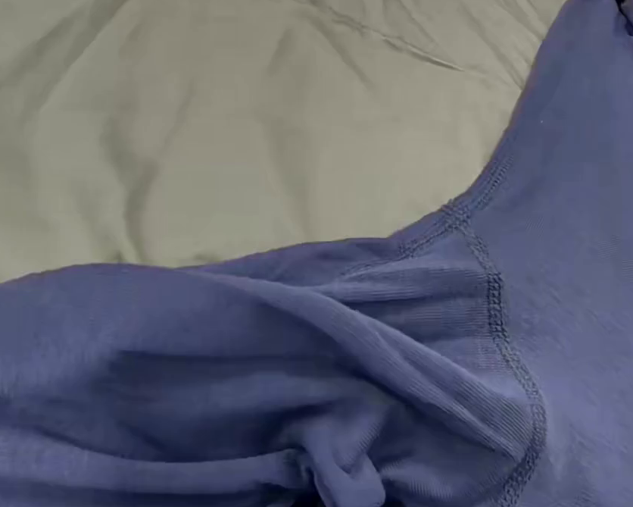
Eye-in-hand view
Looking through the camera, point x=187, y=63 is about 13 centimetres away.
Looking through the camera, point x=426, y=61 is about 15 centimetres away.
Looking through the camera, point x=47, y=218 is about 10 centimetres away.
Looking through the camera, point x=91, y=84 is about 12 centimetres away.
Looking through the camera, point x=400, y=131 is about 13 centimetres away.
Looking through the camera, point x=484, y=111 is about 15 centimetres away.
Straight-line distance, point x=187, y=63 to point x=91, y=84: 3 centimetres.
